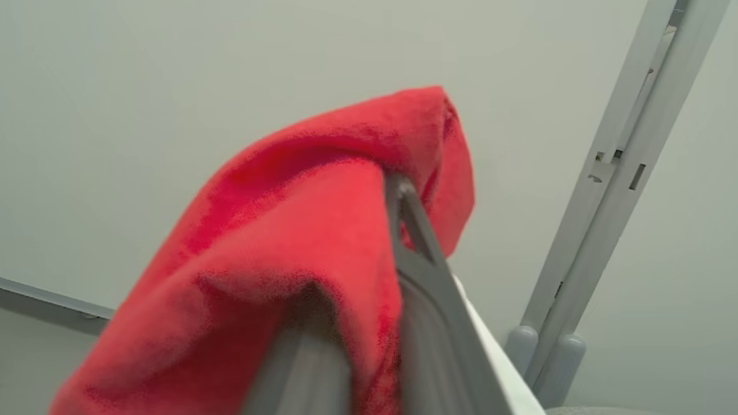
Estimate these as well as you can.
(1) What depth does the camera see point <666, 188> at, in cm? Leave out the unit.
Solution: 63.1
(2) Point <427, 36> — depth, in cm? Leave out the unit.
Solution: 57.6
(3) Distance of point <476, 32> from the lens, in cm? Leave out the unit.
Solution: 57.1
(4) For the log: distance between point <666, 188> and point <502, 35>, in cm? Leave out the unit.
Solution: 28.6
